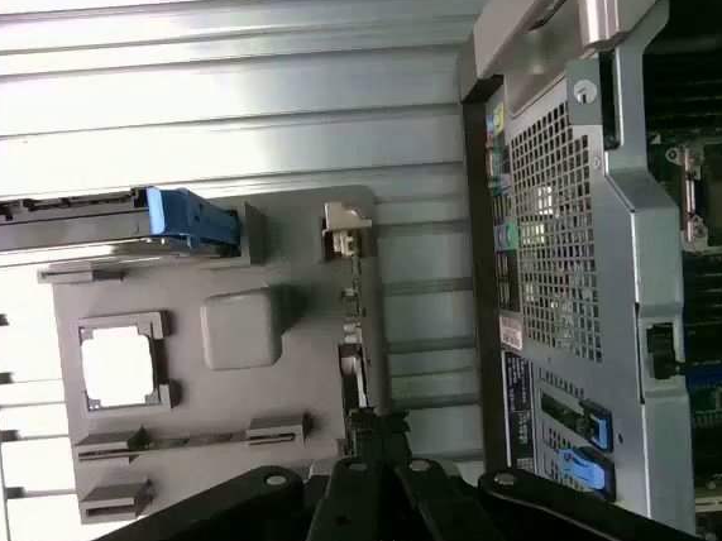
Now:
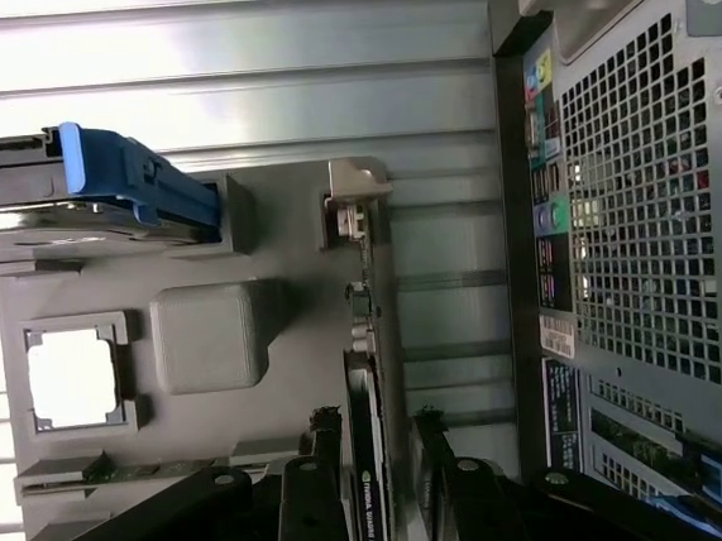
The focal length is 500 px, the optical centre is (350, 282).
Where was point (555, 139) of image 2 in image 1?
[507, 175]
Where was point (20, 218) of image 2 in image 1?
[112, 248]
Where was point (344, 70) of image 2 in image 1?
[339, 112]
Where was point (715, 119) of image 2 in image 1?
[593, 178]
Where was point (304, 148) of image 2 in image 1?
[305, 177]
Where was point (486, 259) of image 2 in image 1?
[457, 269]
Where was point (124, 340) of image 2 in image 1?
[160, 336]
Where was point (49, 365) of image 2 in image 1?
[99, 356]
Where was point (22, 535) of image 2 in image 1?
[74, 496]
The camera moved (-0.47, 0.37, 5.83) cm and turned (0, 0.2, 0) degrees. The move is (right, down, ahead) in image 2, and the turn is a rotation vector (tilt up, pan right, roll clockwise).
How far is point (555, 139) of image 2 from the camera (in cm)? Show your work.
Same point in image 1: (507, 175)
Lens distortion: small
Without the rotation = (507, 175) rotated by (0, -0.2, 0) degrees = (505, 175)
Disparity in x = 505 - 555 = -50 px
Pixels from centre = 505 - 350 = 155 px
Depth = (focal length · move right - pixels from centre · move ahead) / disparity = (500 · (-0.47) - 155 · 5.83) / (-50) = (-235 - 903.65) / (-50) = -1138.65 / (-50) = 22.8 cm
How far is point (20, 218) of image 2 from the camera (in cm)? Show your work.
Same point in image 1: (112, 248)
Lens distortion: small
Without the rotation = (112, 248) rotated by (0, -0.2, 0) degrees = (110, 248)
Disparity in x = 110 - 20 = 90 px
Pixels from centre = 110 - 350 = -240 px
Depth = (focal length · move right - pixels from centre · move ahead) / disparity = (500 · (-0.47) - (-240) · 5.83) / 90 = (-235 - (-1399.2)) / 90 = 1164.2 / 90 = 12.9 cm
